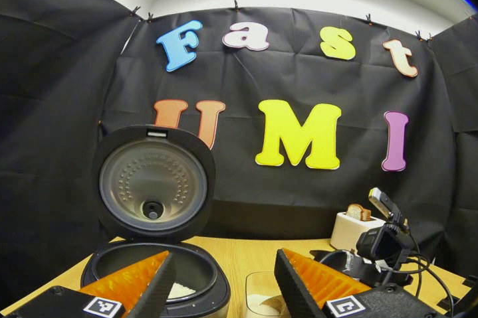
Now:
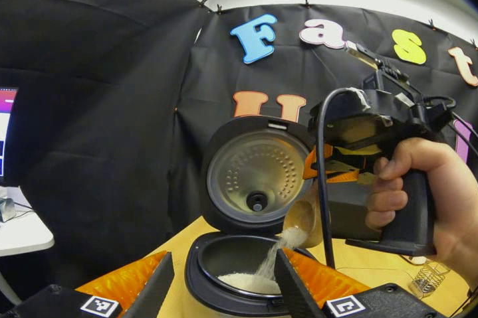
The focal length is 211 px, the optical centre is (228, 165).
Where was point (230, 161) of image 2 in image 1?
[119, 171]
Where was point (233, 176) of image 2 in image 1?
[125, 186]
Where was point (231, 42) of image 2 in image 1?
[156, 51]
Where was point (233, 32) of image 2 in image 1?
[159, 40]
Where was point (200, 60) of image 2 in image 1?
[124, 70]
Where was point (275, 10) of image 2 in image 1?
[203, 16]
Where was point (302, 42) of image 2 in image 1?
[224, 47]
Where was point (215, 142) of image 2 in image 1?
[101, 153]
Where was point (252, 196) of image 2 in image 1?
[146, 205]
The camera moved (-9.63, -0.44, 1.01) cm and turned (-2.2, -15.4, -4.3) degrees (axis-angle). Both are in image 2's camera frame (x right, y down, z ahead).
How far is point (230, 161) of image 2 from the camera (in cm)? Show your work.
In image 1: (119, 171)
Lens distortion: too large to triangulate
Depth ≈ 35.5 cm
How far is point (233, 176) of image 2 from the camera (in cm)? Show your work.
In image 1: (125, 186)
Lens distortion: too large to triangulate
Depth ≈ 37.0 cm
